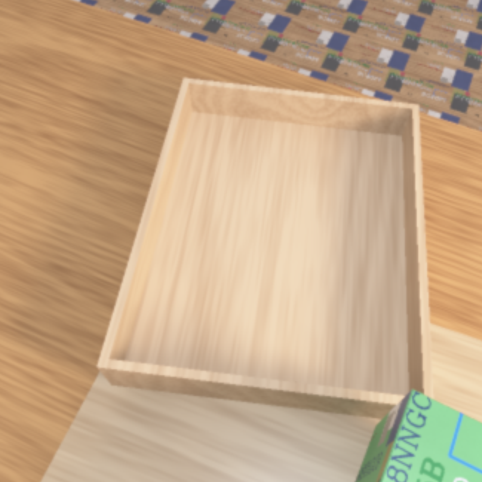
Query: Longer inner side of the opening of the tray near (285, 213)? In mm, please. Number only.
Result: 238
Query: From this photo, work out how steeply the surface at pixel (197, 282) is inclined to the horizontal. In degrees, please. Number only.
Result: 0
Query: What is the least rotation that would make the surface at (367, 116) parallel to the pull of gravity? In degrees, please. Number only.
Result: 0
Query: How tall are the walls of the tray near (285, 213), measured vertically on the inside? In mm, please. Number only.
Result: 34
